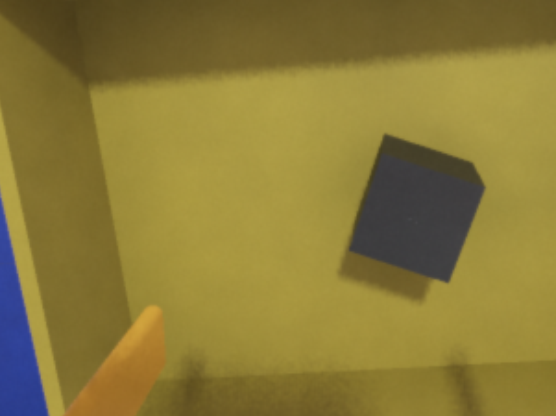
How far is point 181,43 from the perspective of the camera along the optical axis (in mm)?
236

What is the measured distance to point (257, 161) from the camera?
0.801ft

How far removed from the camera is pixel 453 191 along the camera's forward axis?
198 millimetres

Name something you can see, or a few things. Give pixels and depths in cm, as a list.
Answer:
- block (416, 208): 20.2 cm
- bin (278, 143): 24.0 cm

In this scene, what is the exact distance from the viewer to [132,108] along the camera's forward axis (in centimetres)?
24.7
